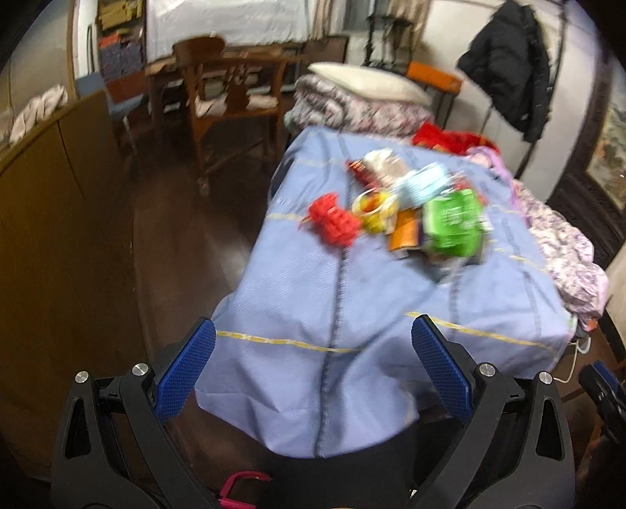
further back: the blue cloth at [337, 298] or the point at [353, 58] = The point at [353, 58].
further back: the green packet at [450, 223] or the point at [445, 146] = The point at [445, 146].
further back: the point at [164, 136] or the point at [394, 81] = The point at [164, 136].
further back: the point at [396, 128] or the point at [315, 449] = The point at [396, 128].
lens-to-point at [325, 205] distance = 26 cm.
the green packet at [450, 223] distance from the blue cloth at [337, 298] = 15 cm.
